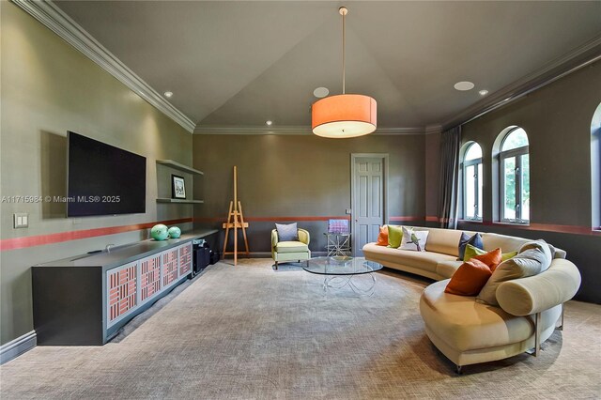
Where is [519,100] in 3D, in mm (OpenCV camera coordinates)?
(3489, -1576, 4609)

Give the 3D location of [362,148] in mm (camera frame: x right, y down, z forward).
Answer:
(1497, -1227, 6945)

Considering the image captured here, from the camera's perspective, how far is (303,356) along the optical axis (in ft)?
7.93

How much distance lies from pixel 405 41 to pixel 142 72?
3.81 m

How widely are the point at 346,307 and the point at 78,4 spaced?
4.31 m

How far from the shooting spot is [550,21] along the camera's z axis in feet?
11.1

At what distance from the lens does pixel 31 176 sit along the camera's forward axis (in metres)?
2.60

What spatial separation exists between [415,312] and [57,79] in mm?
4560

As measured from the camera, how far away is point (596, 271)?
3.53 meters

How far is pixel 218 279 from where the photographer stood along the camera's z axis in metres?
4.93

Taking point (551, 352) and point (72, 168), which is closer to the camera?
point (551, 352)

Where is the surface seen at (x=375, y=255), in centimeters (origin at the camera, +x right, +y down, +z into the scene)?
(142, 106, 550)

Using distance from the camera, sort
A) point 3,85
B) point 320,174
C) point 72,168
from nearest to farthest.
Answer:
point 3,85 < point 72,168 < point 320,174

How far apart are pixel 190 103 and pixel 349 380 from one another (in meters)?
5.26

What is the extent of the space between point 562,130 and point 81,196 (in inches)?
235

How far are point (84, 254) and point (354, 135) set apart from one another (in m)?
3.43

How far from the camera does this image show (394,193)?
6941 mm

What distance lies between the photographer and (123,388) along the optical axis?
6.61 feet

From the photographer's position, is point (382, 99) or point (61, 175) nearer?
point (61, 175)

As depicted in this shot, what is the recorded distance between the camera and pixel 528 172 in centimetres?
461

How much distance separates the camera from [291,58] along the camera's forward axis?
189 inches

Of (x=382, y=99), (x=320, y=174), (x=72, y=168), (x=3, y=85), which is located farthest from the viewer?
(x=320, y=174)

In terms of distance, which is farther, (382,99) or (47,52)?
(382,99)
